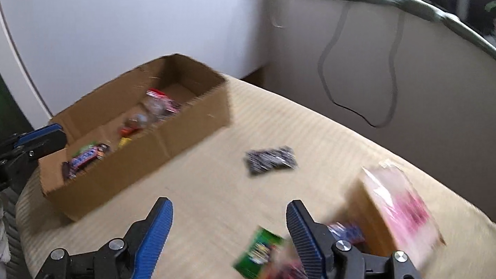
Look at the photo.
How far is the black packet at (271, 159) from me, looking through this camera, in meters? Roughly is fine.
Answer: 0.23 meters
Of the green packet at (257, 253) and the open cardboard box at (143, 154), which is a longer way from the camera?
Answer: the open cardboard box
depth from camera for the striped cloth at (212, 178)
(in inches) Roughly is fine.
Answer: 9 inches
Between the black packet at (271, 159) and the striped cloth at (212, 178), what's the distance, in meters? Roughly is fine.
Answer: 0.07 meters
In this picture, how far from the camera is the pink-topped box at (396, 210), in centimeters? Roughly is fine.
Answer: 13 centimeters
